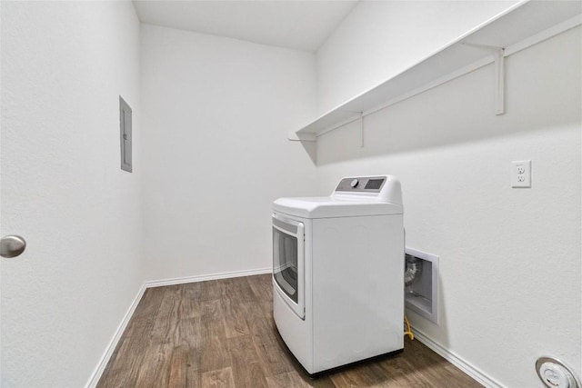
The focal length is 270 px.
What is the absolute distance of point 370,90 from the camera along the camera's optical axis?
5.78 feet

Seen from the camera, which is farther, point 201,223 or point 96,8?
point 201,223

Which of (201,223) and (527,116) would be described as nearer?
(527,116)

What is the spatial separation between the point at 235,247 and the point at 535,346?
2429 millimetres

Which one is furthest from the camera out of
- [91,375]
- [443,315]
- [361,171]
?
[361,171]

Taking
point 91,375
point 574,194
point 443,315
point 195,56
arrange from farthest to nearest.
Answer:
point 195,56 > point 443,315 > point 91,375 > point 574,194

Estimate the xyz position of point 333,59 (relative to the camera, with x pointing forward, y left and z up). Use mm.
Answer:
(2859, -442, 1407)

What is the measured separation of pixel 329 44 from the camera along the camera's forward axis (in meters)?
2.92

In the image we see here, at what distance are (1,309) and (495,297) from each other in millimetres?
1833

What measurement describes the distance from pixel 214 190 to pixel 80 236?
1678 mm

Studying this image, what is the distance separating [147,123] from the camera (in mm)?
2656

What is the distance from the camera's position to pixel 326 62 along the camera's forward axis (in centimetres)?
300

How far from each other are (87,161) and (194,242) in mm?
1644

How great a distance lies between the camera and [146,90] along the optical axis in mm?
2643

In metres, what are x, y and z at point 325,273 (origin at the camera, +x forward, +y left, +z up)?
(1.39, -0.17, -0.40)

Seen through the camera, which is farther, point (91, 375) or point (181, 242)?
point (181, 242)

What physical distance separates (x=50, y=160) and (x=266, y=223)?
220cm

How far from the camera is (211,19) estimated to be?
2576mm

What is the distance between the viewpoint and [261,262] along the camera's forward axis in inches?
120

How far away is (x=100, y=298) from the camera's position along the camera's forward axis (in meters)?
1.44

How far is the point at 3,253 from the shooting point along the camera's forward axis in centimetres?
57

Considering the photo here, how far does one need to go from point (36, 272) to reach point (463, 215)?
1.83 meters

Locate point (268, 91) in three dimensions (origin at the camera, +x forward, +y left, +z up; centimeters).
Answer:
(306, 25, 115)
